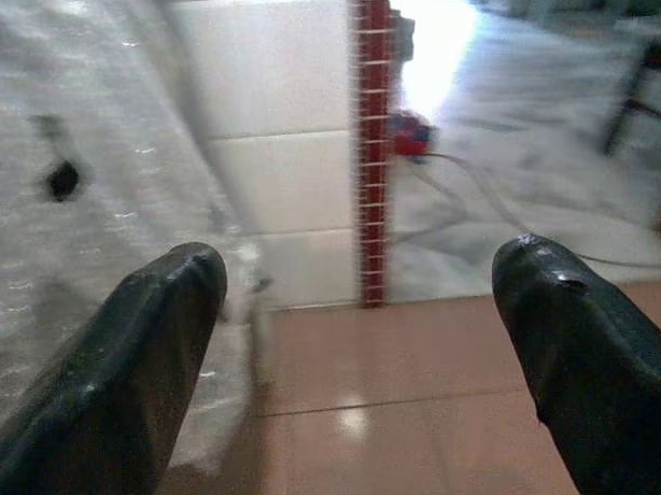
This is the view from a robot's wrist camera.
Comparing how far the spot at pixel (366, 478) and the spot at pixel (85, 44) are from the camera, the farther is the spot at pixel (366, 478).
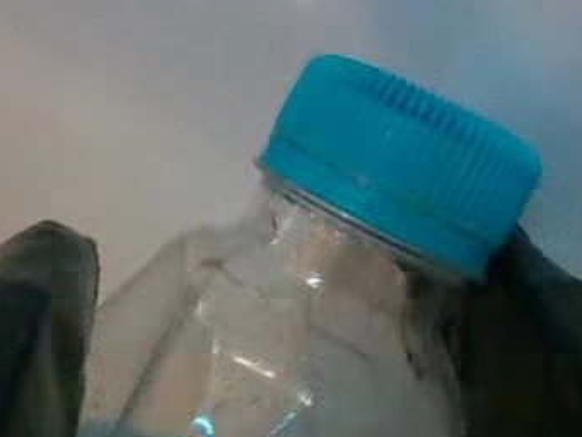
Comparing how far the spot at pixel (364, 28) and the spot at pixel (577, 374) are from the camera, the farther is the spot at pixel (364, 28).
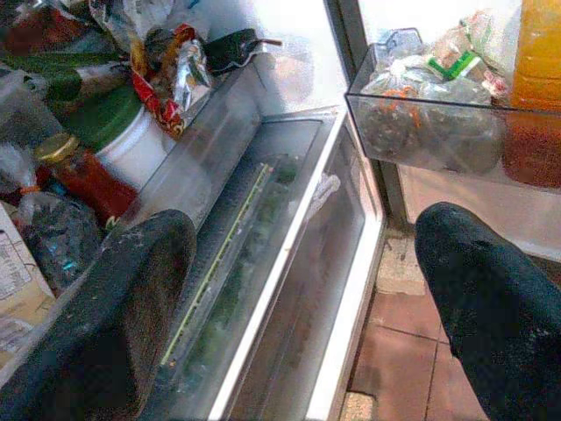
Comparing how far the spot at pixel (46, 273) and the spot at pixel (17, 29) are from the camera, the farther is the spot at pixel (17, 29).
